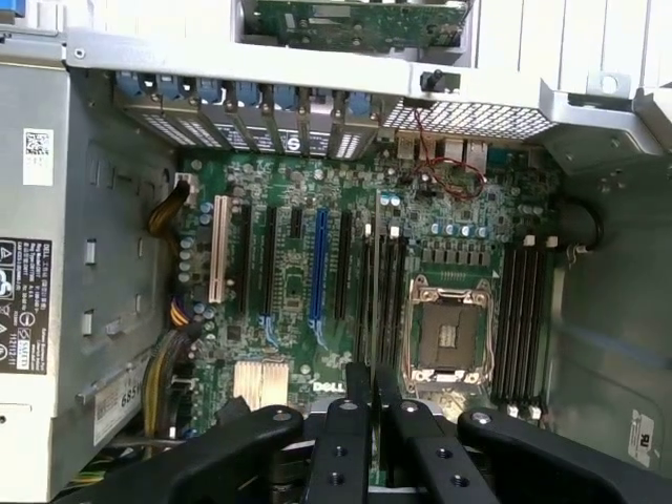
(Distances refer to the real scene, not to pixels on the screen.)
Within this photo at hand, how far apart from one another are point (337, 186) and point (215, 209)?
0.101 metres

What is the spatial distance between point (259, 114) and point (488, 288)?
24.2 centimetres

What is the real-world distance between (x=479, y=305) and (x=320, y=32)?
0.259 metres

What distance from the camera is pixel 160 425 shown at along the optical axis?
0.900 feet

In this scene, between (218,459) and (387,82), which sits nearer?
(218,459)

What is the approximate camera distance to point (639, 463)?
0.885ft

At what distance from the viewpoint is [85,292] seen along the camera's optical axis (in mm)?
217

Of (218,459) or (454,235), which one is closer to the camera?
(218,459)

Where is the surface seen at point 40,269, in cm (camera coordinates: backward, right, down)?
(-19.3, -13.9, 0.6)

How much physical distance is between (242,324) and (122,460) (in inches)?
5.10

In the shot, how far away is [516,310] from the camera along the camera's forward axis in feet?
1.187

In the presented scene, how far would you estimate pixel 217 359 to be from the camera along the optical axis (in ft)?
1.141

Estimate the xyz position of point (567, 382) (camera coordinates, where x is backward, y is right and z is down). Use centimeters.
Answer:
(-34.6, 19.6, 10.6)

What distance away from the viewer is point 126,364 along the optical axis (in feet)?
0.906

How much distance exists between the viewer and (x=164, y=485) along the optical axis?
0.074m

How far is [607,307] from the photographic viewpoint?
30.4 cm

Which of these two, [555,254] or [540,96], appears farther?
[555,254]

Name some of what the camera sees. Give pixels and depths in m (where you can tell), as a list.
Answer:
- CPU socket (450, 337): 0.361 m
- ram (375, 273)
